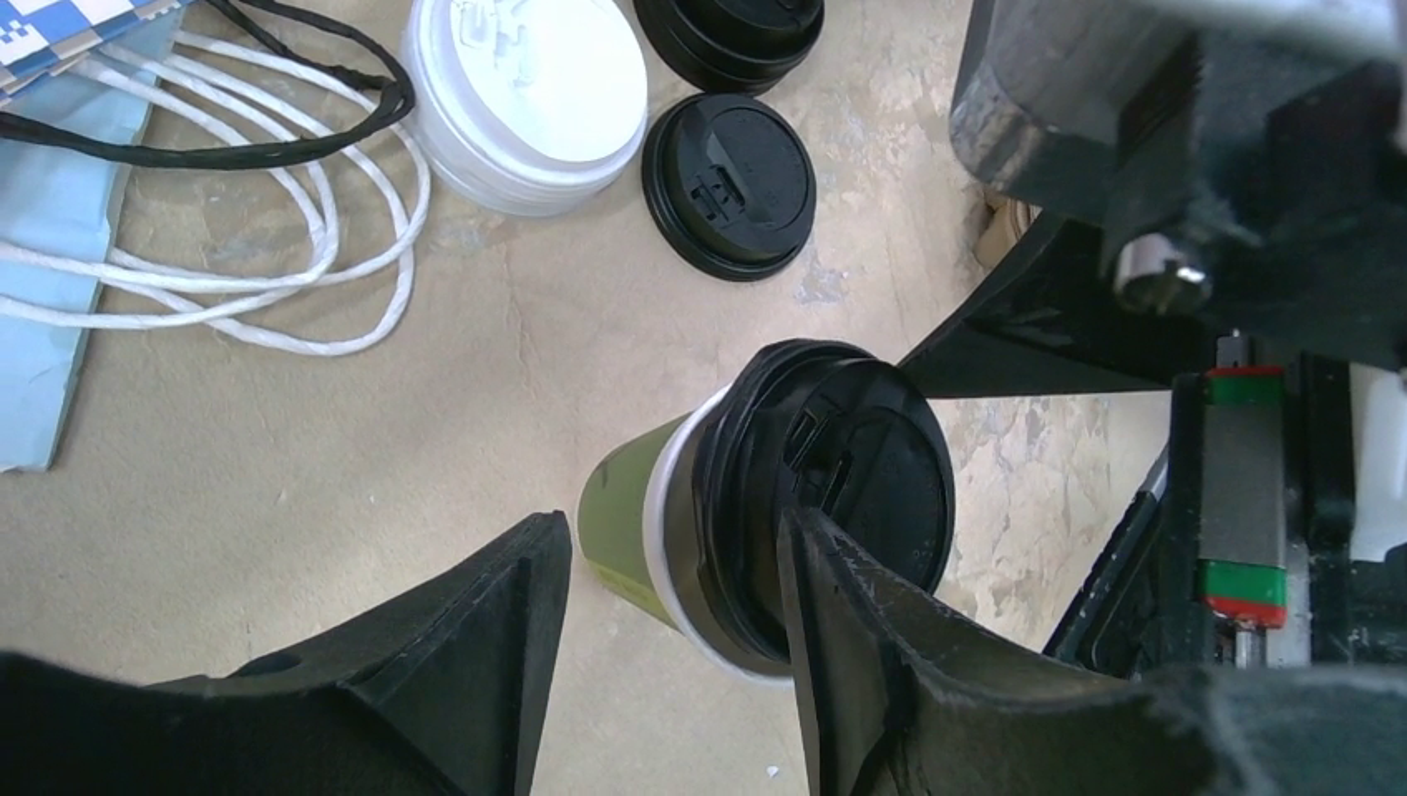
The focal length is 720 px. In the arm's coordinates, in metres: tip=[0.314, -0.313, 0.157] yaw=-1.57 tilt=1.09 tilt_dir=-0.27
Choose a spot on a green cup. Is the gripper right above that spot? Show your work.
Green cup: at (621, 523)
Going straight down, the gripper lands at: (517, 534)
Gap right in the picture ≈ 0.014 m
Gap up in the picture ≈ 0.003 m
Picture right, in the arm's axes = (cos(yaw), sin(yaw)) = (cos(-1.57), sin(-1.57)) = (0.001, -1.000)
Picture up, in the arm's axes = (-sin(yaw), cos(yaw)) = (1.000, 0.001)
Move = gap right × picture right + gap up × picture up = 0.014 × (0.001, -1.000) + 0.003 × (1.000, 0.001) = (0.003, -0.014) m
Goal = tip + move = (0.314, -0.313) + (0.003, -0.014) = (0.317, -0.327) m
Length of the move = √(0.003² + (-0.014)²) = 0.014 m
Lined up (within 0.02 m)? 0.014 < 0.02, so yes
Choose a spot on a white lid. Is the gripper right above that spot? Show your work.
White lid: at (530, 93)
Going straight down, the gripper lands at: (517, 534)
Gap right in the picture ≈ -0.018 m
Gap up in the picture ≈ 0.152 m
Picture right, in the arm's axes = (cos(yaw), sin(yaw)) = (cos(-1.57), sin(-1.57)) = (0.001, -1.000)
Picture up, in the arm's axes = (-sin(yaw), cos(yaw)) = (1.000, 0.001)
Move = gap right × picture right + gap up × picture up = -0.018 × (0.001, -1.000) + 0.152 × (1.000, 0.001) = (0.152, 0.018) m
Goal = tip + move = (0.314, -0.313) + (0.152, 0.018) = (0.466, -0.295) m
Length of the move = √(0.152² + 0.018²) = 0.153 m
Lined up (within 0.02 m)? 0.153 ≥ 0.02, so no
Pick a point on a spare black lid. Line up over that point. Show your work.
Spare black lid: at (727, 184)
Going straight down, the gripper lands at: (517, 534)
Gap right in the picture ≈ 0.081 m
Gap up in the picture ≈ 0.158 m
Picture right, in the arm's axes = (cos(yaw), sin(yaw)) = (cos(-1.57), sin(-1.57)) = (0.001, -1.000)
Picture up, in the arm's axes = (-sin(yaw), cos(yaw)) = (1.000, 0.001)
Move = gap right × picture right + gap up × picture up = 0.081 × (0.001, -1.000) + 0.158 × (1.000, 0.001) = (0.158, -0.081) m
Goal = tip + move = (0.314, -0.313) + (0.158, -0.081) = (0.472, -0.394) m
Length of the move = √(0.158² + (-0.081)²) = 0.178 m
Already lined up (within 0.02 m)? 0.178 ≥ 0.02, so no
